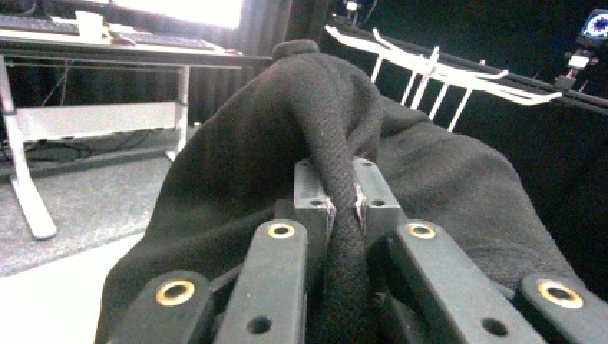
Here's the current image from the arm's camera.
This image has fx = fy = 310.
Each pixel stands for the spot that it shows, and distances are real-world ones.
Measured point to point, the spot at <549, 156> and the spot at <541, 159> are 2.7 centimetres apart.
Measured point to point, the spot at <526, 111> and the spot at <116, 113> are 179.6 centimetres apart.
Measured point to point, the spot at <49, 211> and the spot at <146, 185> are 42.0 centimetres apart.
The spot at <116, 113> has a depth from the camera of 153.9 centimetres.
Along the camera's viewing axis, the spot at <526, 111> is 113.1 centimetres out.
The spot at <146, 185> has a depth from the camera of 163.4 centimetres.
